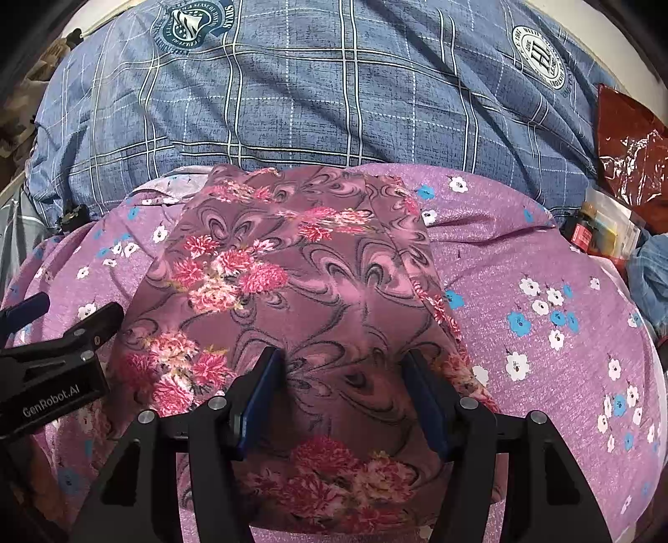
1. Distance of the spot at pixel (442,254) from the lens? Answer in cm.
It's about 21.3 cm away.
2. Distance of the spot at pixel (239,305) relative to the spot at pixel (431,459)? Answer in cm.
I get 12.2 cm.
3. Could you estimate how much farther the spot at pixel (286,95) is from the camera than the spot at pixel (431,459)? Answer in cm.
About 15.0 cm further away.
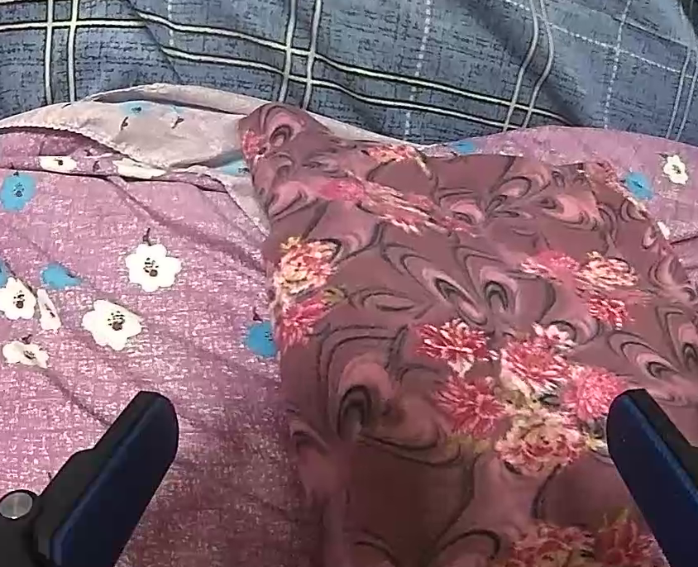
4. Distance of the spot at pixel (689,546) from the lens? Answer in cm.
It's about 6.3 cm away.
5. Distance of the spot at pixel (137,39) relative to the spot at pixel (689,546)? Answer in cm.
I get 29.6 cm.
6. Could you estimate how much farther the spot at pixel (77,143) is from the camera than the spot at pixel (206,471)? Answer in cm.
About 8.1 cm further away.
